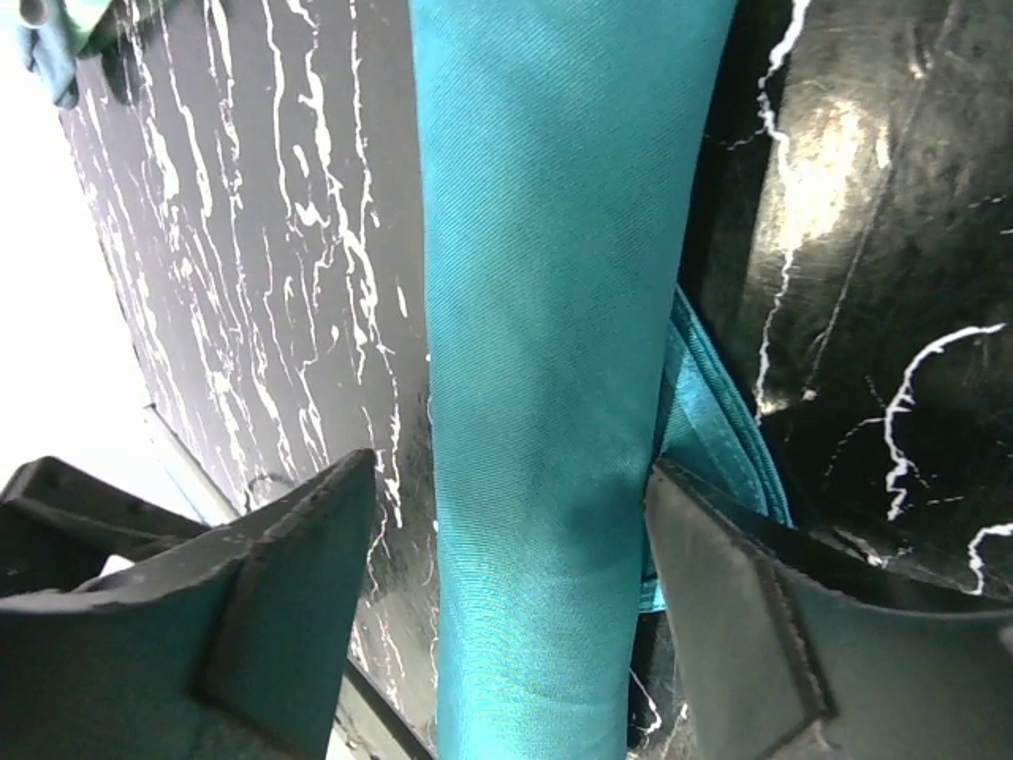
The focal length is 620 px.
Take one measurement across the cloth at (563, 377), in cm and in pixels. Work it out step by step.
True span ≈ 6.2 cm
Edge pixels: (430, 383), (723, 372)
Apparent span = √((723 - 430)² + (383 - 372)²) = 293 px
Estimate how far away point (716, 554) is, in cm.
9.4
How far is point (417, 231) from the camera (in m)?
0.189
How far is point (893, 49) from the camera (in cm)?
8.8
